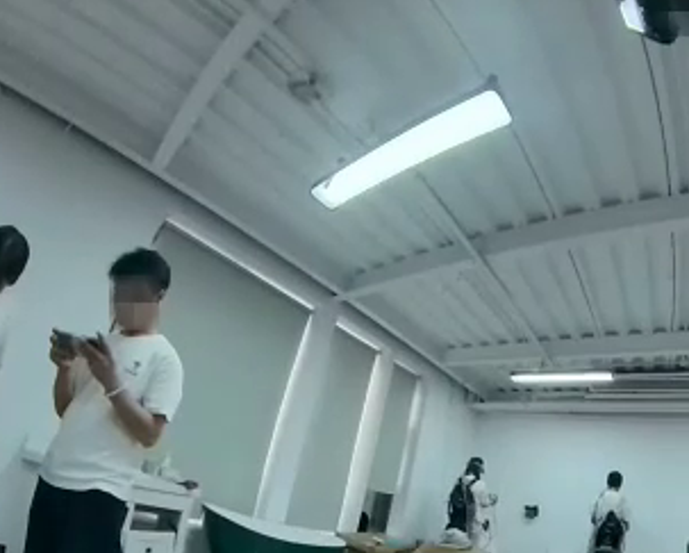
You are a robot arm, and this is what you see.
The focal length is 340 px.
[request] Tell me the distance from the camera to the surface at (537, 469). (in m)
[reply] 3.59
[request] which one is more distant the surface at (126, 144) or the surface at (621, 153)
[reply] surface at (126, 144)
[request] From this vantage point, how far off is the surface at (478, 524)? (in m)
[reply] 2.47
